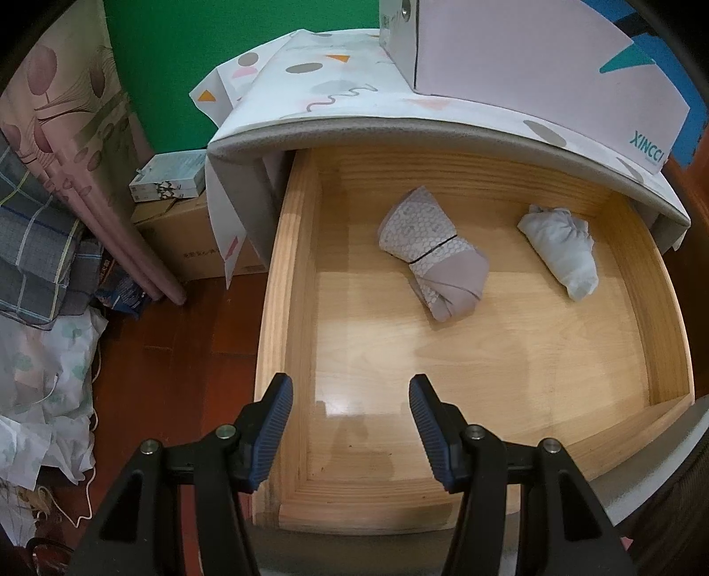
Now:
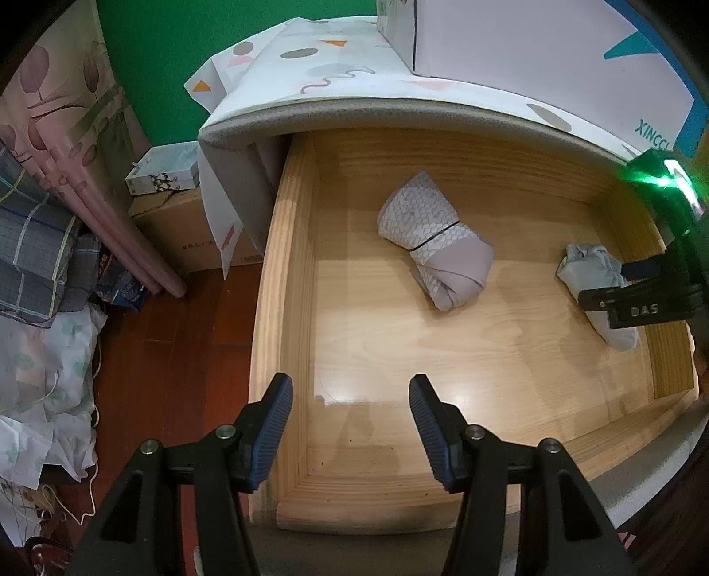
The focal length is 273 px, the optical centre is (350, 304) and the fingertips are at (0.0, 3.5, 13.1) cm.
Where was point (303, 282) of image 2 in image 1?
[305, 292]
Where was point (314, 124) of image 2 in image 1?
[319, 141]
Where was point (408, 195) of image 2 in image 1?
[408, 209]
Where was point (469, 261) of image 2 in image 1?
[466, 274]
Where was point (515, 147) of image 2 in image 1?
[513, 159]
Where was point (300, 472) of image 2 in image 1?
[301, 476]
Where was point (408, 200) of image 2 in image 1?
[408, 214]
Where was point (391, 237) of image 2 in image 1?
[391, 250]
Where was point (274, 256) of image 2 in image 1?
[279, 267]
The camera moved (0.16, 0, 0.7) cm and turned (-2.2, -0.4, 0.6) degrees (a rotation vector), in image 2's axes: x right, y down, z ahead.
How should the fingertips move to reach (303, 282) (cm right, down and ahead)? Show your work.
In image 1: (305, 292)
Lens distortion: small
Without the rotation = (305, 292) rotated by (2.2, 0.4, -0.6) degrees = (307, 282)
Parallax in x = 307 − 303 = 4 px, too small to triangulate
Depth by eye ≈ 17.9 cm
Right of the camera = (x − centre x) × depth / focal length = (303 − 350) × 17.9 / 273 = -3.1 cm
Down from the camera = (y − centre y) × depth / focal length = (282 − 304) × 17.9 / 273 = -1.4 cm
From the fingertips = (right, down, depth) − fingertips = (-3.1, -1.4, 17.9) − (0.0, 3.5, 13.1) = (-3.1, -4.9, 4.8) cm
Between the fingers? no
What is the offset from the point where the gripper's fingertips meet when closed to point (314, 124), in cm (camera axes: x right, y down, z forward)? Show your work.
In image 1: (319, 141)
Lens distortion: too large to triangulate
Depth by eye ≈ 11.1 cm
Right of the camera ≈ -1.7 cm
Down from the camera ≈ -8.7 cm
From the fingertips = (right, down, depth) − fingertips = (-1.7, -8.7, 11.1) − (0.0, 3.5, 13.1) = (-1.7, -12.2, -2.0) cm
Between the fingers? no
